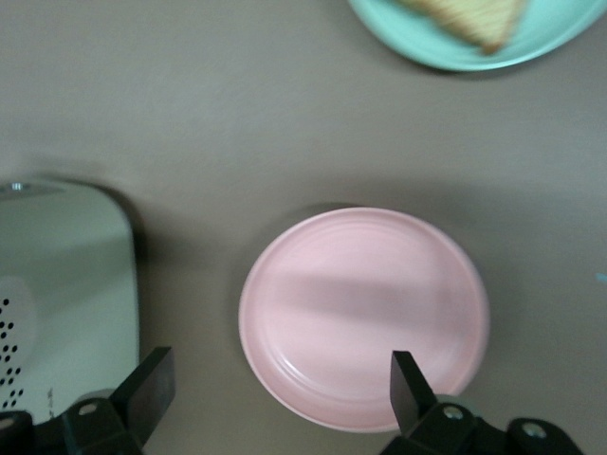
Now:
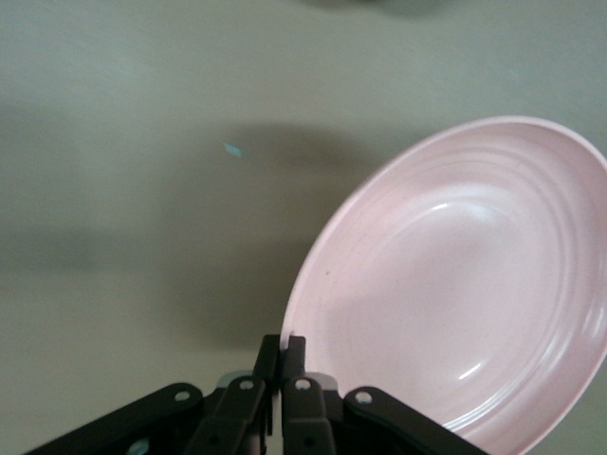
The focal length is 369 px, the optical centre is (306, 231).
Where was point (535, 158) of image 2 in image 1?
out of view
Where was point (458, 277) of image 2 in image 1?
out of view
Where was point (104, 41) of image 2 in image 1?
[514, 177]
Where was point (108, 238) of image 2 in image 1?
[460, 339]
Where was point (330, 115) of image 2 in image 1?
out of view
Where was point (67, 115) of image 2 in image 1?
[463, 233]
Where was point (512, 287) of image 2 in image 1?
out of view
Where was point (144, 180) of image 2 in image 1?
[509, 293]
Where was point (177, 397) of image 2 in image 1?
on the gripper
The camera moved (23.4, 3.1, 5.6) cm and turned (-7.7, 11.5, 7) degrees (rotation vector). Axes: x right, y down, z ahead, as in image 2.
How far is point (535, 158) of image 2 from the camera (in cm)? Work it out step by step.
Match in image 1: out of view, so can't triangulate
Estimated depth ≈ 17.3 cm
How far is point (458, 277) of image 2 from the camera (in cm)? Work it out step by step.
Match in image 1: out of view, so can't triangulate
Estimated depth ≈ 19.9 cm
